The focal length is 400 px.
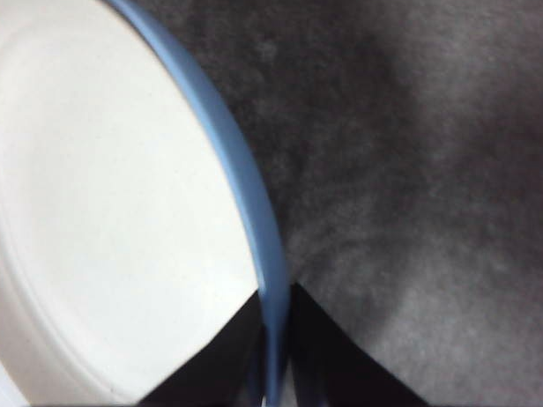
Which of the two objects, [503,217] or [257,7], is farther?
[257,7]

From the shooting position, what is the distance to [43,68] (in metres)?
0.17

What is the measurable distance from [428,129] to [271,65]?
6.2 centimetres

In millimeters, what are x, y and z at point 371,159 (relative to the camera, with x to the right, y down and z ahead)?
(35, -15, 137)

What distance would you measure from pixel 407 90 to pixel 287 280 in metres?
0.07

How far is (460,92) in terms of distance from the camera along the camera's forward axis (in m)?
0.12

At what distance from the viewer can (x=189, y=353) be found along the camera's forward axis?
16.4 cm

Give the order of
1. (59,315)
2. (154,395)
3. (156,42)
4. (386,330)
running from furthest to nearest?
(59,315), (386,330), (156,42), (154,395)

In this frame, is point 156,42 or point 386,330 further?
point 386,330

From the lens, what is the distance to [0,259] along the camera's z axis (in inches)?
8.56

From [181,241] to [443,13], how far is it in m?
0.12

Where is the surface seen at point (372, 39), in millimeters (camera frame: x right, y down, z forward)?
(33, -54, 131)

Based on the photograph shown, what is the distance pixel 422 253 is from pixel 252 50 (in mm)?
98

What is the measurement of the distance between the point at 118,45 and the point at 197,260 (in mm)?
82

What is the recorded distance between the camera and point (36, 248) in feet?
0.69

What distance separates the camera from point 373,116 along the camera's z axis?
0.442 ft

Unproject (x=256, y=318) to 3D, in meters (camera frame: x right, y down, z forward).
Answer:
(-0.004, 0.028, 0.098)

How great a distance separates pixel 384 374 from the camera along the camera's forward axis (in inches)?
2.92

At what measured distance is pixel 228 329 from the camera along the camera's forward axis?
0.09m

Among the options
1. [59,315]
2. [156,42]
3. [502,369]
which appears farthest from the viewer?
[59,315]

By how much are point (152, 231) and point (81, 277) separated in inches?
2.40

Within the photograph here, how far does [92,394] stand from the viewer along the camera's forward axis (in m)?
0.20

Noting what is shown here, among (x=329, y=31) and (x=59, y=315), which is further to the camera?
(x=59, y=315)
